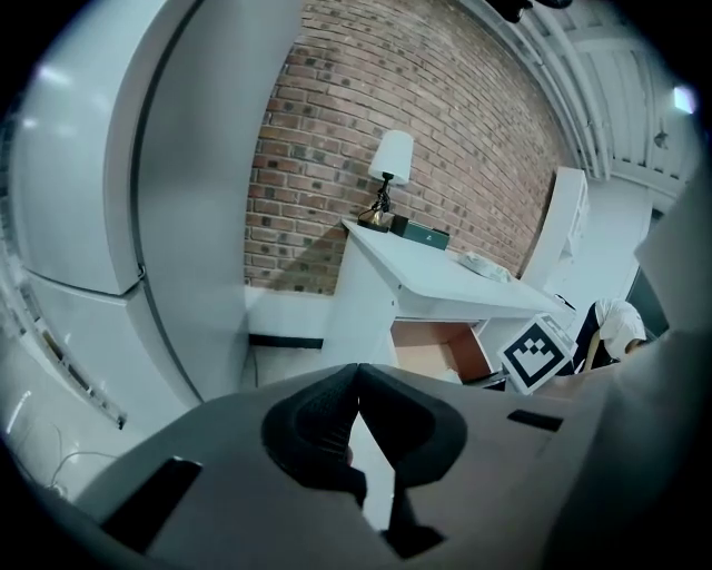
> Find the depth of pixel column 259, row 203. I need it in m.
0.619 m.
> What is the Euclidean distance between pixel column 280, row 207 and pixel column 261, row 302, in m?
0.475 m.
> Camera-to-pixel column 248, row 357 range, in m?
0.771 m.
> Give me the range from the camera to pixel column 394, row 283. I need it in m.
0.302 m.
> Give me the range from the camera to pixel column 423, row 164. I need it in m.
0.713 m.
